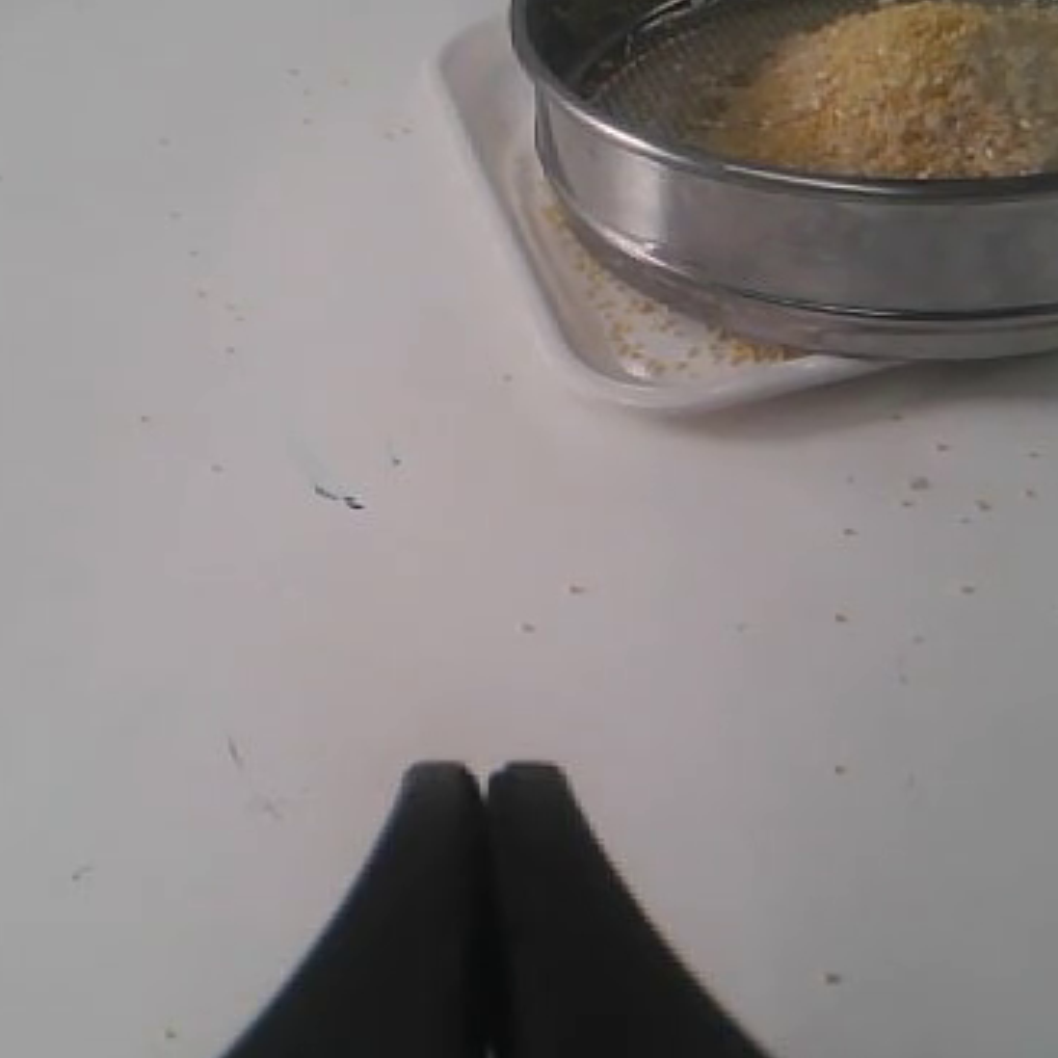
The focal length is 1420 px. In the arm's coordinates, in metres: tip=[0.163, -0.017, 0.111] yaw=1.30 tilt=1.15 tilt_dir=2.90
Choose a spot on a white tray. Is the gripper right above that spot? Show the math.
White tray: pixel (622, 348)
Where the gripper would land: below the image
Error right in the image ≈ 0.032 m
Error up in the image ≈ 0.211 m
Image right, in the arm's axes = (cos(yaw), sin(yaw)) = (cos(1.30), sin(1.30)) = (0.267, 0.964)
Image up, in the arm's axes = (-sin(yaw), cos(yaw)) = (-0.964, 0.267)
Move = error right × image right + error up × image up = 0.032 × (0.267, 0.964) + 0.211 × (-0.964, 0.267) = (-0.195, 0.087) m
Target = tip + move = (0.163, -0.017) + (-0.195, 0.087) = (-0.032, 0.070) m
Distance to move = √((-0.195)² + 0.087²) = 0.214 m
Lined up (within 0.02 m)? 0.214 ≥ 0.02, so no
